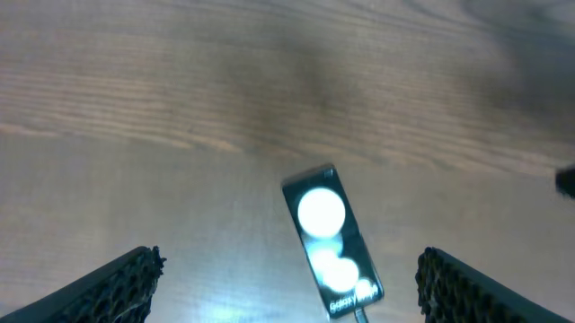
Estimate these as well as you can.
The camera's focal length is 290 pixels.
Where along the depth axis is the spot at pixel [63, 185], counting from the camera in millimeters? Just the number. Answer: 338
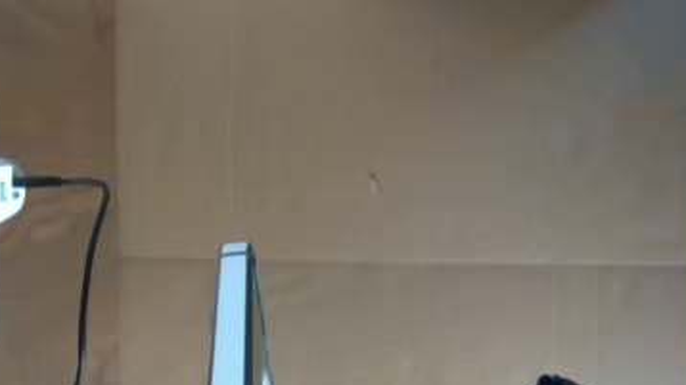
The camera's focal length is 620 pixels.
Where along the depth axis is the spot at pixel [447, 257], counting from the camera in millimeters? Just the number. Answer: 848
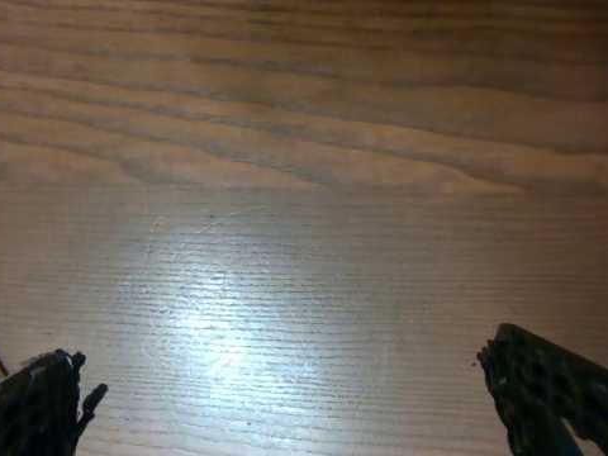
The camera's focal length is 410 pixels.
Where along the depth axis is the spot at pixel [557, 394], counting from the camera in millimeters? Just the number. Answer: 77
